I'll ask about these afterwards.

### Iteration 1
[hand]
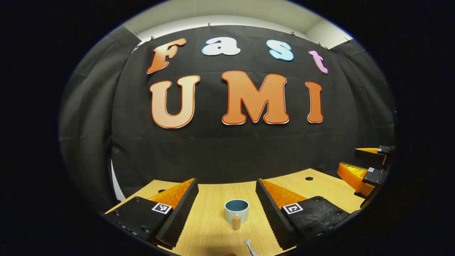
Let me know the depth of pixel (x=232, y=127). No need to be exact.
24 in

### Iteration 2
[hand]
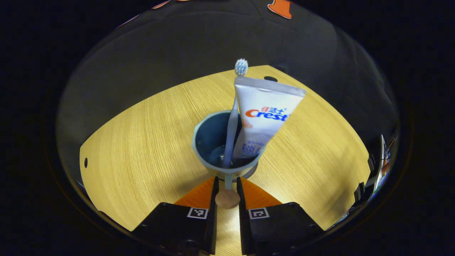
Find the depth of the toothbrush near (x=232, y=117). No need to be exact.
6 in
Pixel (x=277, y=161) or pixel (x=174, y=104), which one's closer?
pixel (x=277, y=161)
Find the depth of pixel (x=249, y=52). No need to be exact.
14 in
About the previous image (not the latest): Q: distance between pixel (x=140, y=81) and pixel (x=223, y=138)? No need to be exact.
29 in
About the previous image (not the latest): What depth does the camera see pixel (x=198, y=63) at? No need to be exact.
22 in
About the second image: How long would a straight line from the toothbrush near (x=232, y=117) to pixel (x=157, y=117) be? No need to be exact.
11 in
